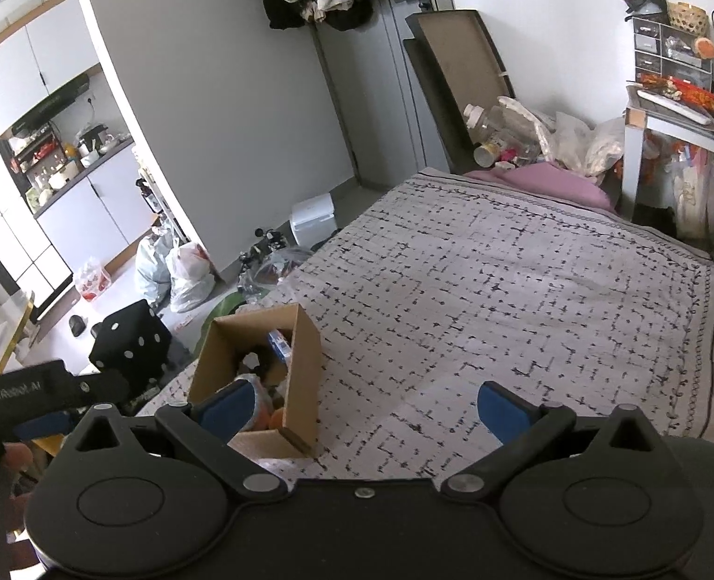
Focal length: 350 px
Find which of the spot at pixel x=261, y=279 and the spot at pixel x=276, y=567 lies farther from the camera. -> spot at pixel x=261, y=279
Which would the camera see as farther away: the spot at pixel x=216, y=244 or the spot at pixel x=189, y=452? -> spot at pixel x=216, y=244
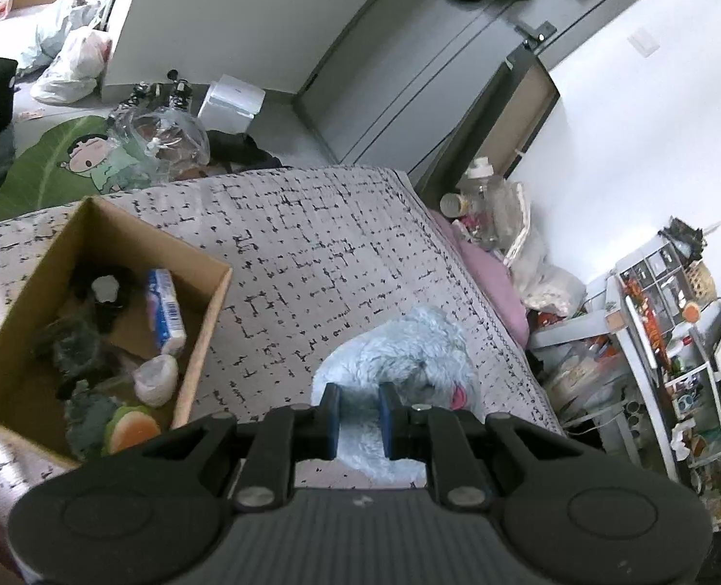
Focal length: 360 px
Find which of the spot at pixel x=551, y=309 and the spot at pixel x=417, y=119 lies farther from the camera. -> spot at pixel x=417, y=119
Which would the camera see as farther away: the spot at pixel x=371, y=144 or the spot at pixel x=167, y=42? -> spot at pixel x=371, y=144
